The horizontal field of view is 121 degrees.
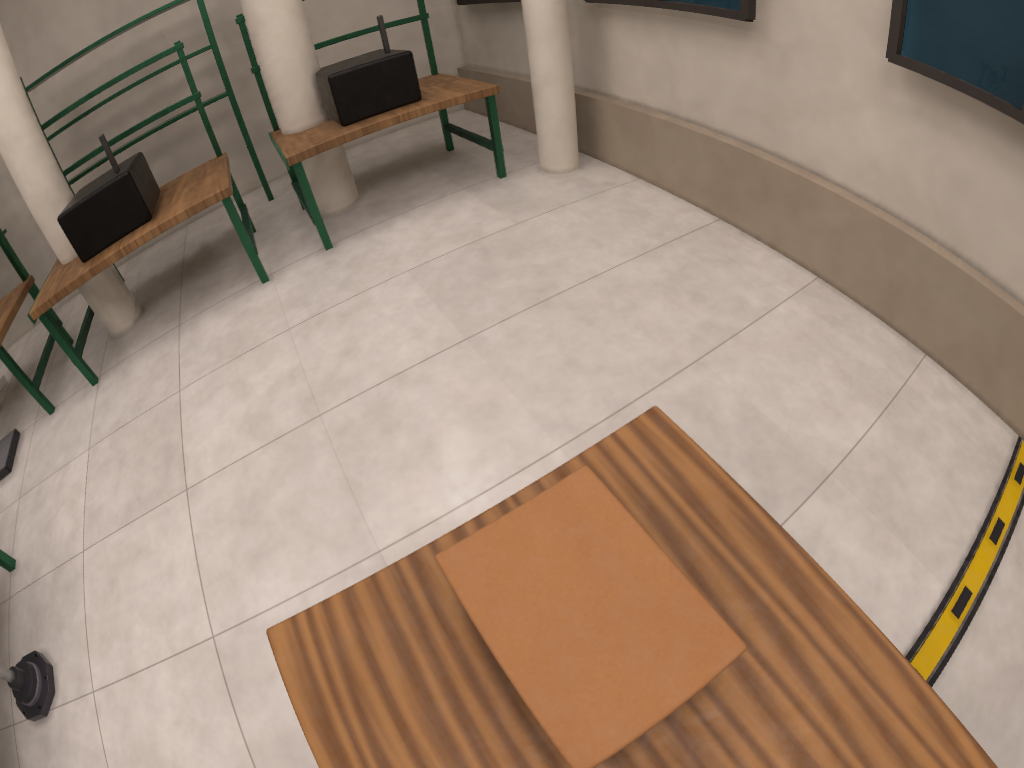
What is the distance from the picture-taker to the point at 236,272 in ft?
10.75

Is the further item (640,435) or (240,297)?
(240,297)

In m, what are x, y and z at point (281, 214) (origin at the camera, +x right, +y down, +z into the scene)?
(-2.092, -1.539, 3.868)

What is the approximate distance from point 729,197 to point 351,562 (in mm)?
2949

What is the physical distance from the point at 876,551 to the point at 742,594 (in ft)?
3.75

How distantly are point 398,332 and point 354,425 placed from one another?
0.61 metres

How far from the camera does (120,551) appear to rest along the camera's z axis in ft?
5.68

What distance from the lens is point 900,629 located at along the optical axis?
3.805 feet

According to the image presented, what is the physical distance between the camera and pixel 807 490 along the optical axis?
1.60 metres

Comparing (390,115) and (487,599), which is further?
(390,115)

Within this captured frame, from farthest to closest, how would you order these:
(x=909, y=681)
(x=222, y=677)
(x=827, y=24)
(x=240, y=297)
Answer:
(x=240, y=297) → (x=827, y=24) → (x=222, y=677) → (x=909, y=681)

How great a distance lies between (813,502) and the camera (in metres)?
1.56

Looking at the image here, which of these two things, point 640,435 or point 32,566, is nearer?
point 640,435

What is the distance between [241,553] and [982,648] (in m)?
2.98

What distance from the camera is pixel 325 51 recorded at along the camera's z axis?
3.97 m

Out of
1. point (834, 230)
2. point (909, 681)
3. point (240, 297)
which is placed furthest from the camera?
point (240, 297)

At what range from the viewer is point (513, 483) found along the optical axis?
5.957 feet

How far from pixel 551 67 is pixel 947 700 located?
409.7 centimetres

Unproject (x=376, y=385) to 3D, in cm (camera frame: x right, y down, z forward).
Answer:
(-64.8, 0.7, 225.3)

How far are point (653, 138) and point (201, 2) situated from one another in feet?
13.02

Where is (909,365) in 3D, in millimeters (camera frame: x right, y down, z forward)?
(2053, -96, 1909)

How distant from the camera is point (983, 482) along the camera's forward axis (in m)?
1.41

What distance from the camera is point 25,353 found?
129.29 inches
